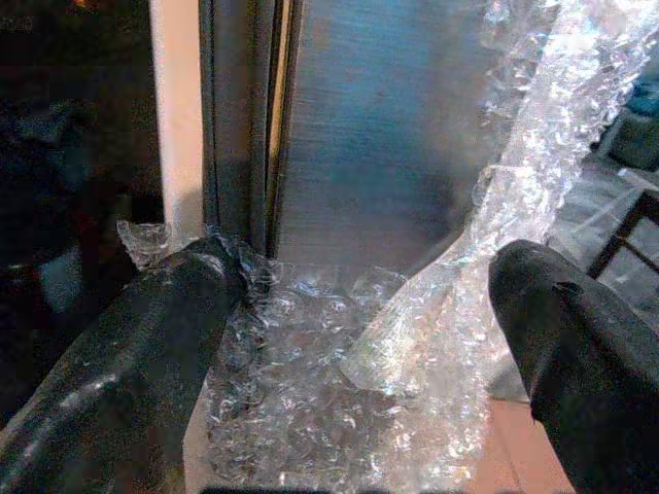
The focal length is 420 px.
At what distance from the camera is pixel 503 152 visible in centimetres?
11.6

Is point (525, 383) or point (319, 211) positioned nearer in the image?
point (525, 383)

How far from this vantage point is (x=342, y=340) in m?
0.117

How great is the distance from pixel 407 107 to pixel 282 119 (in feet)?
0.098

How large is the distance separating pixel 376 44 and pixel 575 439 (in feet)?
0.273

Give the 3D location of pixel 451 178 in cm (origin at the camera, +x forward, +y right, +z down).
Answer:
(11.5, 3.3, -1.8)

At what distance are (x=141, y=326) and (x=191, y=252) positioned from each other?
2.5 centimetres

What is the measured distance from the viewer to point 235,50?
0.288 ft

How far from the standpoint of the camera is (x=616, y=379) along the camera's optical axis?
6.1 centimetres

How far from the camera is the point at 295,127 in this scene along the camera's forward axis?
9.4 centimetres

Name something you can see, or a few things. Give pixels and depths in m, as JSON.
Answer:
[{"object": "steel panel", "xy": [380, 133], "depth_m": 0.101}]

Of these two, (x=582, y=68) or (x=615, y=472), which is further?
(x=582, y=68)

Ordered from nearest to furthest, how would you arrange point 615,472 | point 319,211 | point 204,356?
point 615,472, point 204,356, point 319,211

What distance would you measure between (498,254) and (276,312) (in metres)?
0.056

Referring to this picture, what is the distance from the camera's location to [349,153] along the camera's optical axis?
0.332ft

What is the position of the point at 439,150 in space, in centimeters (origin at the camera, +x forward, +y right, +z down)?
(11.0, 2.8, -2.4)

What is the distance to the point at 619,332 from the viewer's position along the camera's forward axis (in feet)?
0.212

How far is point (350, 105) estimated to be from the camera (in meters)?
0.096
